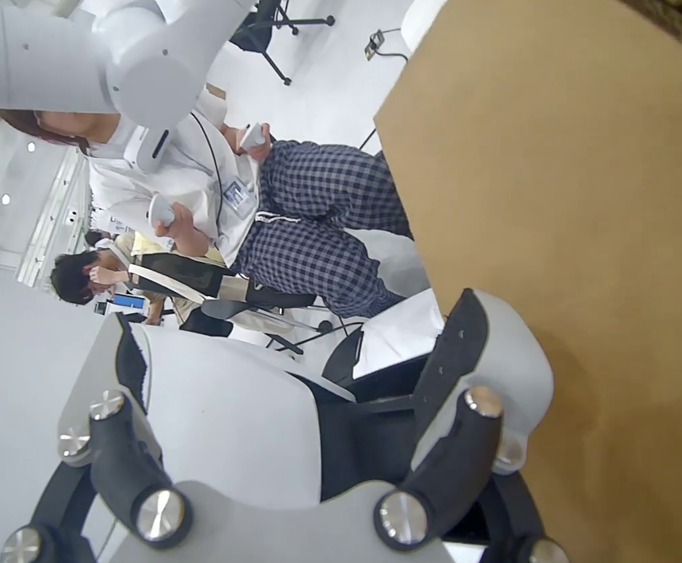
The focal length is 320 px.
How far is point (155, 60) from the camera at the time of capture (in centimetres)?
29.8

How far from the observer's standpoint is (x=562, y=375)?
106 mm

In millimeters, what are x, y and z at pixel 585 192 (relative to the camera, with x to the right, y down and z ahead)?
(79, -29, 111)

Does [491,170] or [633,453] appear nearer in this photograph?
[633,453]

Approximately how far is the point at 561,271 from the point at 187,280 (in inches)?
44.50

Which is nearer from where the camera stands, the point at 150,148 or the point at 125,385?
the point at 125,385

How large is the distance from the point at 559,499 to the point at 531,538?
0.04 metres

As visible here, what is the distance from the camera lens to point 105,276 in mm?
1241

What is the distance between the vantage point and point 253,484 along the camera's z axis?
0.24 meters

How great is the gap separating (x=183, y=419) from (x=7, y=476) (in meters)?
0.10

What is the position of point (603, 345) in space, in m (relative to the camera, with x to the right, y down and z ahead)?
(0.077, 0.019, 0.099)

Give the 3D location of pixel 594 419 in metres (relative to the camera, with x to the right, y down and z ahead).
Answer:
(0.074, 0.040, 0.097)

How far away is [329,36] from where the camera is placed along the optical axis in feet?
6.81

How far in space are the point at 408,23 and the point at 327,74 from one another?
70.48 inches

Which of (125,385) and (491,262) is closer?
(125,385)

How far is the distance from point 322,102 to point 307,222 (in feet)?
4.90

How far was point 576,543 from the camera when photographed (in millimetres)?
92

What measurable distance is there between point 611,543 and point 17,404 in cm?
27.1

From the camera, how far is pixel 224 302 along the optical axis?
2.737 feet

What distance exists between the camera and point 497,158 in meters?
0.14

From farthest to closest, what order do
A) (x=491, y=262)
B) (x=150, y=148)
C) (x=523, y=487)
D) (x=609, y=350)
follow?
(x=150, y=148), (x=491, y=262), (x=609, y=350), (x=523, y=487)

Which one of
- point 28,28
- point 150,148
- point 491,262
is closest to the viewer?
point 491,262

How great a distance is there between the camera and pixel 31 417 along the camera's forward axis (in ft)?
0.51
